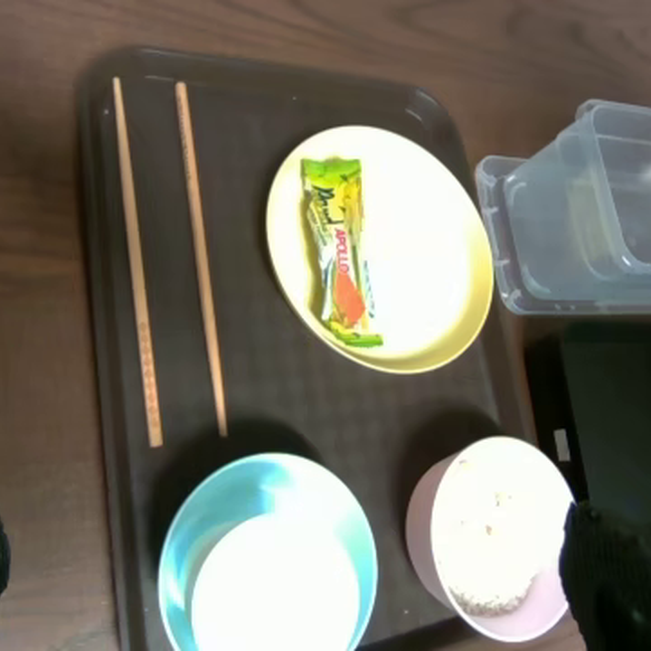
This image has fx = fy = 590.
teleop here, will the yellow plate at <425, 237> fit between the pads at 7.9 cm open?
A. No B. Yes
A. No
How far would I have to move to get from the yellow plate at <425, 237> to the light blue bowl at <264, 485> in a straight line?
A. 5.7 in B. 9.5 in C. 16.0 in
B. 9.5 in
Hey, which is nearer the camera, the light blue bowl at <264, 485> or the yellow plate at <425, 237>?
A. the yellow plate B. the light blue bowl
B. the light blue bowl
